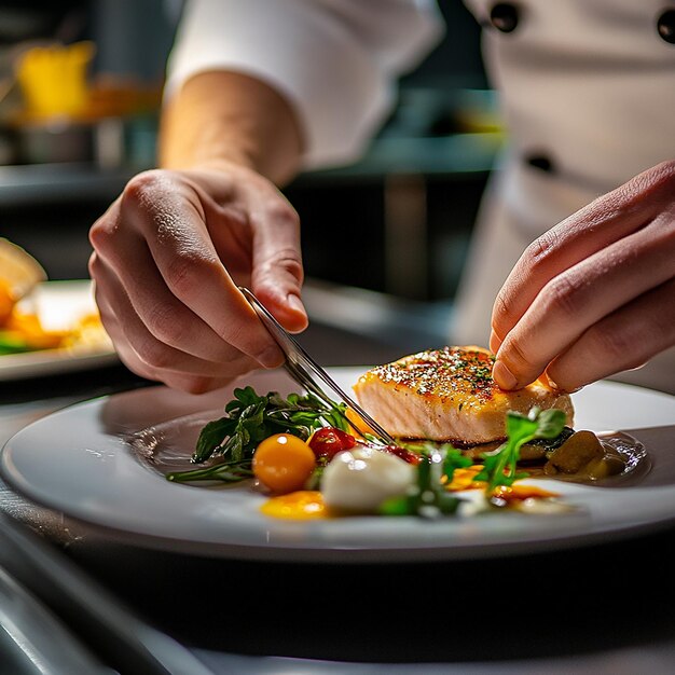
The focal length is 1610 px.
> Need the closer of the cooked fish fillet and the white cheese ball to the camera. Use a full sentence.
Between the cooked fish fillet and the white cheese ball, the one that comes first in depth is the white cheese ball.
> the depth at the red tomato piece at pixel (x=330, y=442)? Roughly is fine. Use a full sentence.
The red tomato piece at pixel (x=330, y=442) has a depth from the camera of 71 cm.
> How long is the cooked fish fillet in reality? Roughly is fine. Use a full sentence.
In the real world, the longest dimension of the cooked fish fillet is about 10 cm.
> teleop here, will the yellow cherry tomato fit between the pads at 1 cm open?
no
